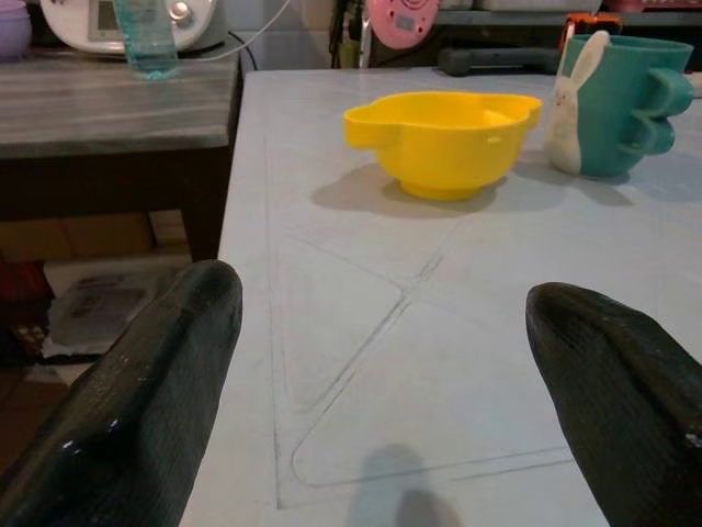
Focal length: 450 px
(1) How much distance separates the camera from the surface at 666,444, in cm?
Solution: 6 cm
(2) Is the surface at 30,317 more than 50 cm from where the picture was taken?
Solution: Yes
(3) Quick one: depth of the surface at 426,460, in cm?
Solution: 15 cm
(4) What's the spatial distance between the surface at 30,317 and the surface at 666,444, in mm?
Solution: 1280 mm
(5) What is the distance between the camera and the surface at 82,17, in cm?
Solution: 73 cm
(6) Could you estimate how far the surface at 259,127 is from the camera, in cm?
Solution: 46 cm
